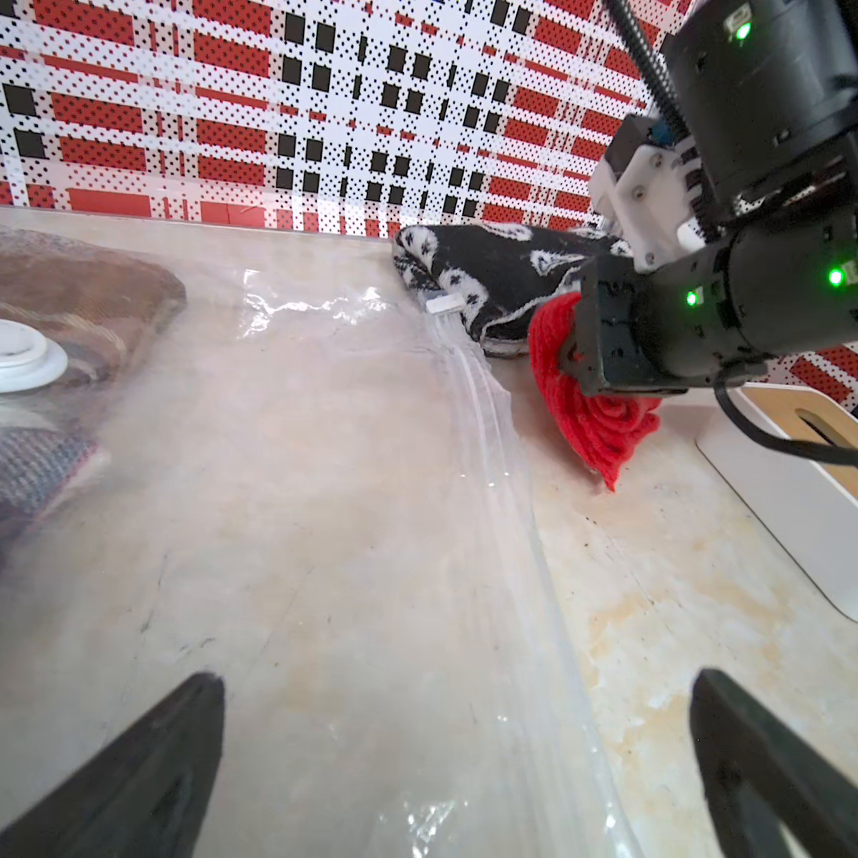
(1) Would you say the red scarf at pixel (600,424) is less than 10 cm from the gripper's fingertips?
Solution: no
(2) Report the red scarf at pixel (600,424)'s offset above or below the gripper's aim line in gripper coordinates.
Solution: down 5.9 cm
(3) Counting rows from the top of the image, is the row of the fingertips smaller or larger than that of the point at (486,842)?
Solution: smaller
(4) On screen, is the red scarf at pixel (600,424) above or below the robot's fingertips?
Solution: above
